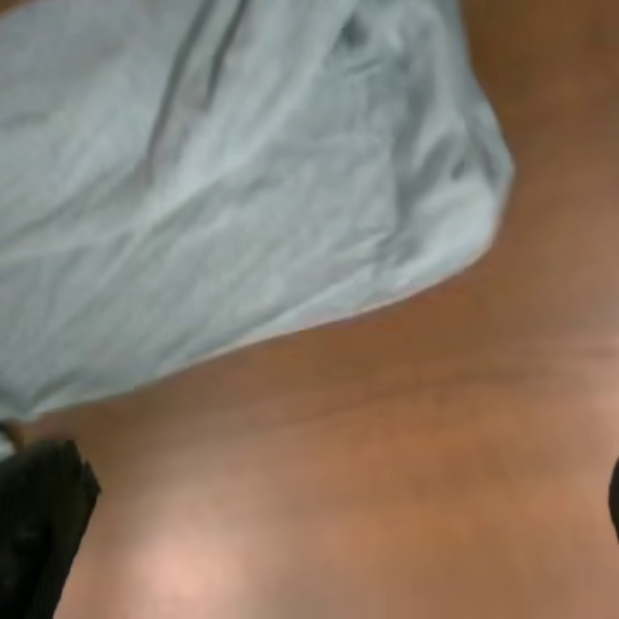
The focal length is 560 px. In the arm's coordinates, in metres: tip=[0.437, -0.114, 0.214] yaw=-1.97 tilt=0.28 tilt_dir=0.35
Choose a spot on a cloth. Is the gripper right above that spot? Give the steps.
Cloth: at (138, 183)
Going straight down, the gripper lands at: (428, 284)
Gap right in the picture ≈ -0.166 m
Gap up in the picture ≈ 0.052 m
Picture right, in the arm's axes = (cos(yaw), sin(yaw)) = (cos(-1.97), sin(-1.97)) = (-0.389, -0.921)
Picture up, in the arm's axes = (-sin(yaw), cos(yaw)) = (0.921, -0.389)
Move = gap right * picture right + gap up * picture up = -0.166 * (-0.389, -0.921) + 0.052 * (0.921, -0.389) = (0.112, 0.133) m
New position = tip + move = (0.437, -0.114) + (0.112, 0.133) = (0.549, 0.019) m
Length of the move = sqrt(0.112^2 + 0.133^2) = 0.174 m
Lined up (within 0.02 m)? 0.174 >= 0.02, so no
